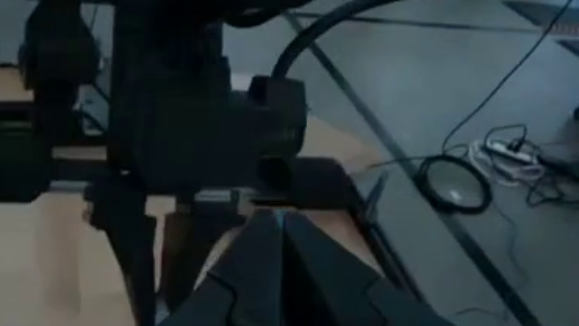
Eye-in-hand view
* **measured depth of the spot at (548, 226):** 2.06 m.
* **the spot at (396, 119) vs the spot at (312, 171) closest:** The spot at (312, 171).
* **depth to the spot at (543, 25):** 3.95 m.
* **nearer the camera, the spot at (523, 39) or the spot at (507, 116):** The spot at (507, 116).
